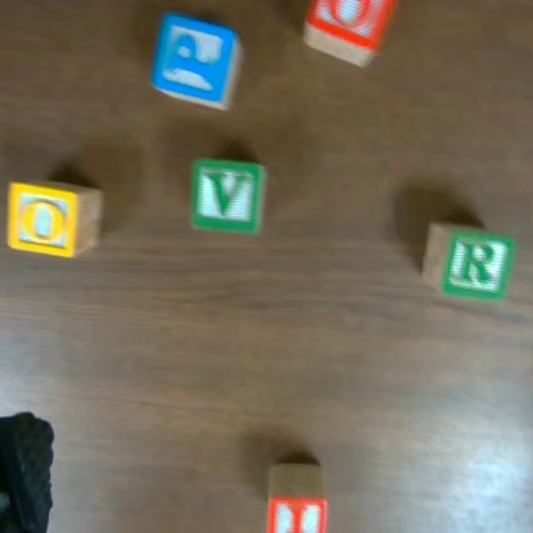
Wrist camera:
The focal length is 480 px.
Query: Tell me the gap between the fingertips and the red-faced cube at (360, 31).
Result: 174 millimeters.
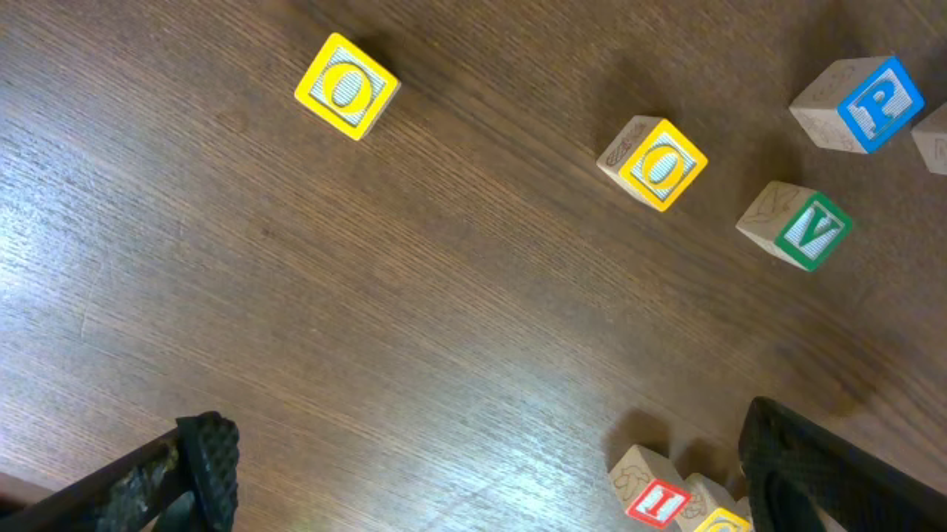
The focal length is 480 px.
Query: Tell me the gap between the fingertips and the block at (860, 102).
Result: 233 millimeters.
